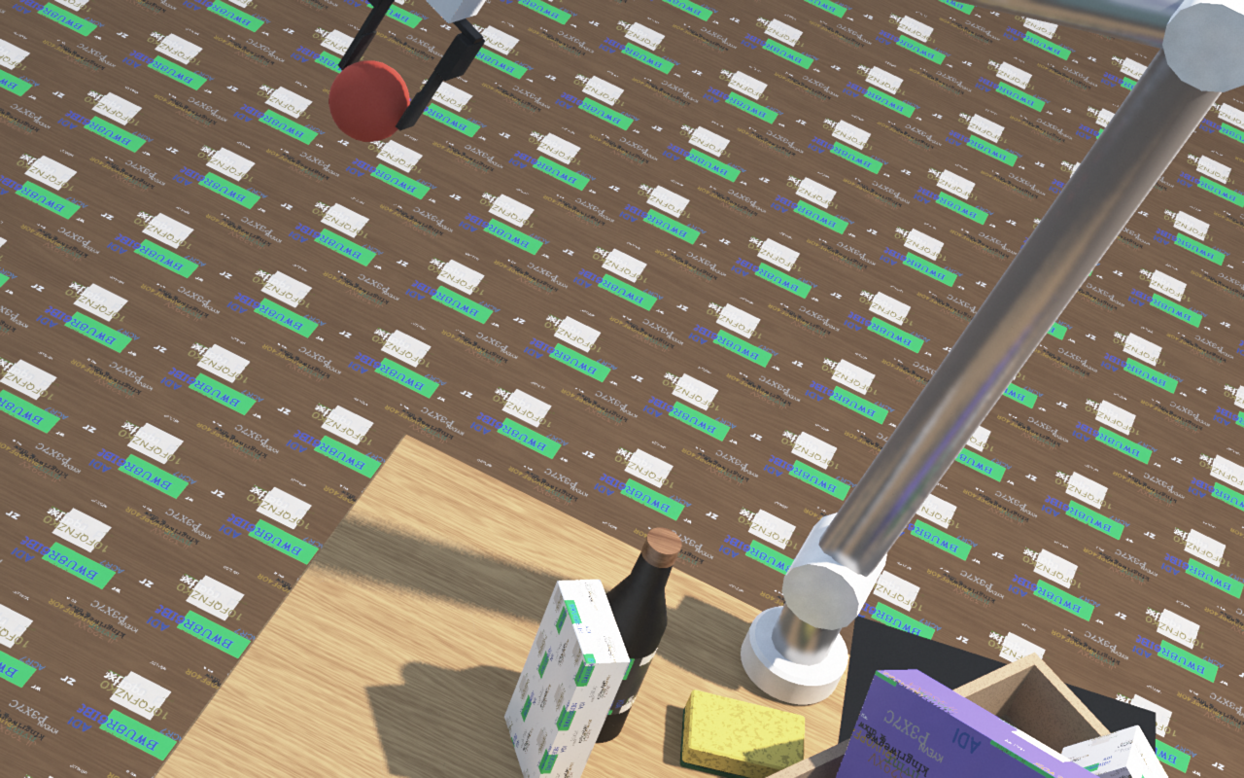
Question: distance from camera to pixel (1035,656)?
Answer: 2.54 m.

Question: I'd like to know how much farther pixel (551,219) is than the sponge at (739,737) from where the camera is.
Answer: 1.96 m.

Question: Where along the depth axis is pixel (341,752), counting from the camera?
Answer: 2.33 m.

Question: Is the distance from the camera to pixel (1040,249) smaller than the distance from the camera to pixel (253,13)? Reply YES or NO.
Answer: YES.

